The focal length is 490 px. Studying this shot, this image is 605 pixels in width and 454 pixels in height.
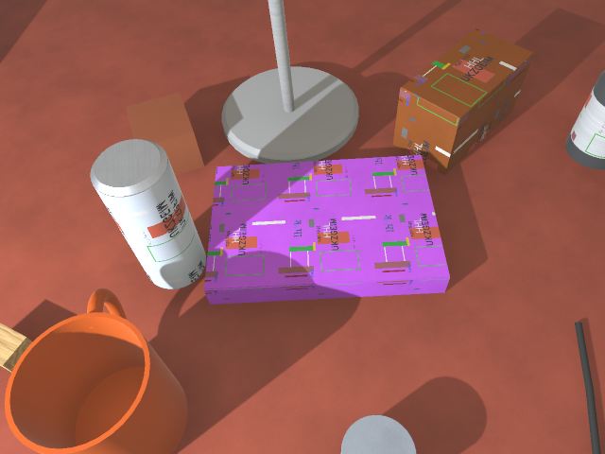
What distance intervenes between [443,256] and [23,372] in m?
0.312

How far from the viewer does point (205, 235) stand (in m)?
0.462

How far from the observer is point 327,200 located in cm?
44.6

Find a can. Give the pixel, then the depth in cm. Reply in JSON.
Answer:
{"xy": [150, 211], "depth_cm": 34.1}

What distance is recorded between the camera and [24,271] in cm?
44.8

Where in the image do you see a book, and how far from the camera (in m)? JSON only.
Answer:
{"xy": [323, 232], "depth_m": 0.425}

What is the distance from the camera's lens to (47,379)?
325mm

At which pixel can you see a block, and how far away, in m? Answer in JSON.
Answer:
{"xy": [167, 130], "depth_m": 0.477}

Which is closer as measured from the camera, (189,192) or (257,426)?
(257,426)

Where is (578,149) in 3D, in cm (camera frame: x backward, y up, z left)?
(-48.2, 7.5, -27.0)

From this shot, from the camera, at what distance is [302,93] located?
1.795 feet

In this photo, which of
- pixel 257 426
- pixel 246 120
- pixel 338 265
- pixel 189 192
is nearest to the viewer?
pixel 257 426

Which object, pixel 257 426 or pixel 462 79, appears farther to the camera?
pixel 462 79

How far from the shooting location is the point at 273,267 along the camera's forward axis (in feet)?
1.336

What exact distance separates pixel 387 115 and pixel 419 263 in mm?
209

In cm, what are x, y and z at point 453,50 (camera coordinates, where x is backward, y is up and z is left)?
(-48.6, 17.4, -14.9)

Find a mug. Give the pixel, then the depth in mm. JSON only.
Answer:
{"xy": [95, 389], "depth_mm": 377}

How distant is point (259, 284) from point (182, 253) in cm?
6.6

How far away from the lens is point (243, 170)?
1.552 ft

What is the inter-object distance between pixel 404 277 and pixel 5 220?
15.29 inches

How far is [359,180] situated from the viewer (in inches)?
18.03
